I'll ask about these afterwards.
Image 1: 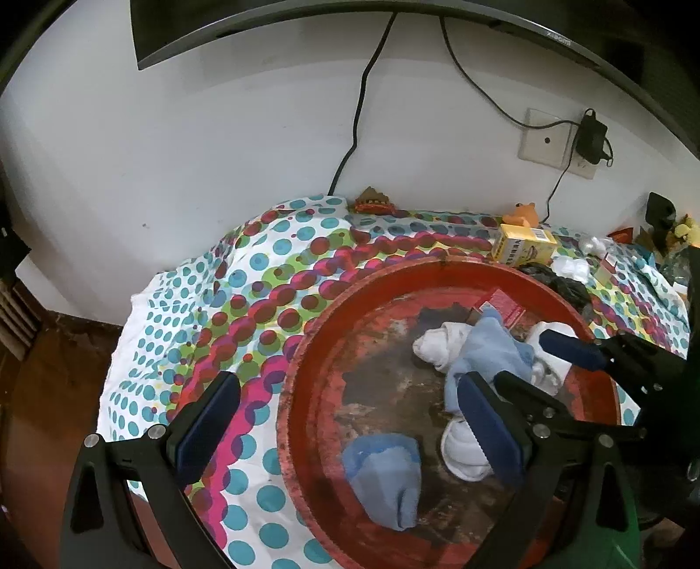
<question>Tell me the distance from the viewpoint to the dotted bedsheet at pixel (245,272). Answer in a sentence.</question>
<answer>Seen from the camera, the dotted bedsheet at pixel (245,272) lies at a depth of 31.7 centimeters.</answer>
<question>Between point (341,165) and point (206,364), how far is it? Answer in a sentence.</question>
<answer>The distance from point (206,364) to point (341,165) is 32.4 centimeters.</answer>
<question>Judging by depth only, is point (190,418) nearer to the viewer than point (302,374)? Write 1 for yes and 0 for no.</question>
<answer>1</answer>
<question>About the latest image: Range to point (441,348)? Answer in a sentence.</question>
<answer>The camera is separated from point (441,348) by 22.0 centimeters.</answer>
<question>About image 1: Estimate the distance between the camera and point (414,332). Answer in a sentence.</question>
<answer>The image puts point (414,332) at a depth of 26.7 centimeters.</answer>
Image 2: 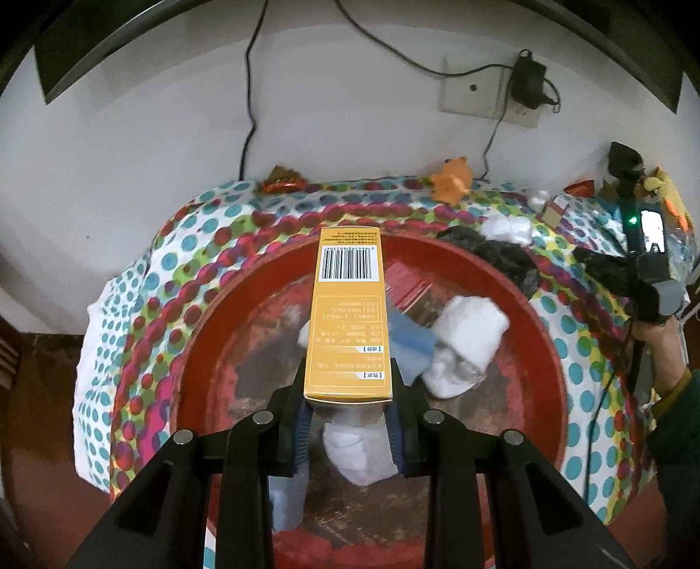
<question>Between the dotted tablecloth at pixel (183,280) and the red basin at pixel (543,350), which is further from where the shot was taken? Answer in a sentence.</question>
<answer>Between the red basin at pixel (543,350) and the dotted tablecloth at pixel (183,280), the object deeper in the scene is the dotted tablecloth.</answer>
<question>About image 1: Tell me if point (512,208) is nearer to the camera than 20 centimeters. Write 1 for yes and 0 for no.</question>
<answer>0</answer>
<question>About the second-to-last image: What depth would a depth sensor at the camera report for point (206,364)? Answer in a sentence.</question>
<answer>Measured from the camera, point (206,364) is 25.0 centimeters away.</answer>
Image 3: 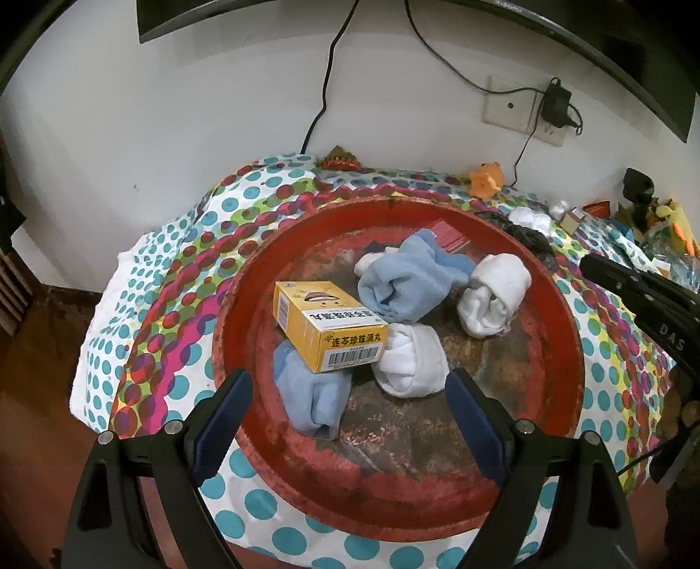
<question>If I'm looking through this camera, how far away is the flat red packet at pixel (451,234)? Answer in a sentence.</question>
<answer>The range from the camera to the flat red packet at pixel (451,234) is 24.9 centimeters.</answer>
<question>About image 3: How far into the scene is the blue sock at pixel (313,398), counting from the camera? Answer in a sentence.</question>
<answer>The distance from the camera to the blue sock at pixel (313,398) is 15.3 centimeters.</answer>
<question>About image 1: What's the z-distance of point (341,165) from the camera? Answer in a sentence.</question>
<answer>The depth of point (341,165) is 37.0 centimeters.</answer>
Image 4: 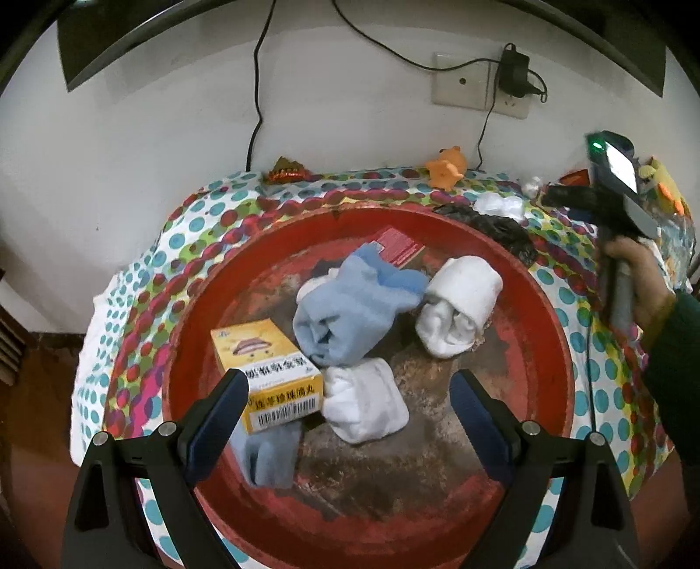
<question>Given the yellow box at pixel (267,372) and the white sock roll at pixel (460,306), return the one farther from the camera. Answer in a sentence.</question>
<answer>Ranking the yellow box at pixel (267,372) and the white sock roll at pixel (460,306) by depth, the farther comes out as the white sock roll.</answer>
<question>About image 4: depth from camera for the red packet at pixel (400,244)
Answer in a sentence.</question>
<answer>The distance from the camera to the red packet at pixel (400,244) is 22.6 centimeters.</answer>
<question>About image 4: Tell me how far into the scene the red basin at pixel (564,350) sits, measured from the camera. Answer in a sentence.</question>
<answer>The red basin at pixel (564,350) has a depth from the camera of 16.0 centimeters.</answer>
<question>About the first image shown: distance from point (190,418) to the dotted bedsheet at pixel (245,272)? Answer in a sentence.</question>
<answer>Between point (190,418) and the dotted bedsheet at pixel (245,272), the distance is 26.6 centimeters.</answer>
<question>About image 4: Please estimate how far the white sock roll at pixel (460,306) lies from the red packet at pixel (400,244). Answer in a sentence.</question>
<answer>The segment joining the white sock roll at pixel (460,306) and the red packet at pixel (400,244) has a length of 7.5 centimeters.</answer>
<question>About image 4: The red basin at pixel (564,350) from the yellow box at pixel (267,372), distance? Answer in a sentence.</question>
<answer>The yellow box at pixel (267,372) lies at a distance from the red basin at pixel (564,350) of about 21.8 centimeters.</answer>
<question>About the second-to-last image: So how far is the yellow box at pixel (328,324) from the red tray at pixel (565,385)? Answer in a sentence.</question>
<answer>The straight-line distance between the yellow box at pixel (328,324) and the red tray at pixel (565,385) is 21.7 centimeters.</answer>
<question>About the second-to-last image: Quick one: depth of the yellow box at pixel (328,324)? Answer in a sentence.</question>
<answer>Relative to the camera, the yellow box at pixel (328,324) sits at a depth of 15.7 centimeters.</answer>
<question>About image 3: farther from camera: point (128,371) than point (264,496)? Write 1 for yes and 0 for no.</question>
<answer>1</answer>
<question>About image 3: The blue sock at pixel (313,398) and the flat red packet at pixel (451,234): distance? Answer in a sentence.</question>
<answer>The blue sock at pixel (313,398) and the flat red packet at pixel (451,234) sit about 19.8 centimeters from each other.</answer>
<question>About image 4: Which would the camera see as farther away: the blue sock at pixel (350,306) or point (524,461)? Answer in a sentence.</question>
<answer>Of the blue sock at pixel (350,306) and point (524,461), the camera is farther from the blue sock at pixel (350,306).</answer>
